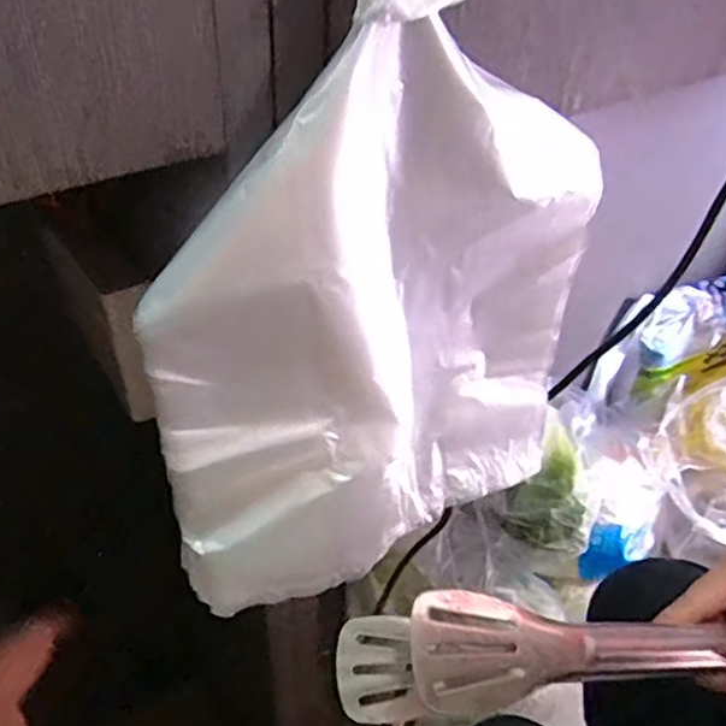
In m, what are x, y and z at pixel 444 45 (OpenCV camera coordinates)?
(0.027, -0.104, 0.237)

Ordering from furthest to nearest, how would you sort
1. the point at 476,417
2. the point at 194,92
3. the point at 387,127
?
the point at 476,417 → the point at 387,127 → the point at 194,92

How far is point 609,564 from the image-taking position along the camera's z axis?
82.3 centimetres

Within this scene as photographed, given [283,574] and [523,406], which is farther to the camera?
[523,406]

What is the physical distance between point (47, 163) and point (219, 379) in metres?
0.096

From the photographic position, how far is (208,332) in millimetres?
248

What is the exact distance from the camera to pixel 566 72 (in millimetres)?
301

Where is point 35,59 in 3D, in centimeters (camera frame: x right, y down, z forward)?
(-8.4, -7.8, 18.3)

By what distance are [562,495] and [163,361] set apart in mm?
611

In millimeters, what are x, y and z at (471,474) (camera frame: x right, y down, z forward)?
(55, 57, 364)

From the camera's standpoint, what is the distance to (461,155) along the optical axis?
10.30 inches

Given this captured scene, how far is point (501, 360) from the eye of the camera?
1.127 feet

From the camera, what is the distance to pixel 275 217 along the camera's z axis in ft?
0.756

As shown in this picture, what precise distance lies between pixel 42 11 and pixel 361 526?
22.3 cm

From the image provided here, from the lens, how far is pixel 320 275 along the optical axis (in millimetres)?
241

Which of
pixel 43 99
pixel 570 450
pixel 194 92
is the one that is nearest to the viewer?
pixel 43 99

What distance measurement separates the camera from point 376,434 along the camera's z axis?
0.292 m

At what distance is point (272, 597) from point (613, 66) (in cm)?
27.2

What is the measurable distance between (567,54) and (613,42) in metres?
0.025

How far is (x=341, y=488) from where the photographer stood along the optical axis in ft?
0.966

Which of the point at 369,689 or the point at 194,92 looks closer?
the point at 194,92

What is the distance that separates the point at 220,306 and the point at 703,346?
35.43 inches
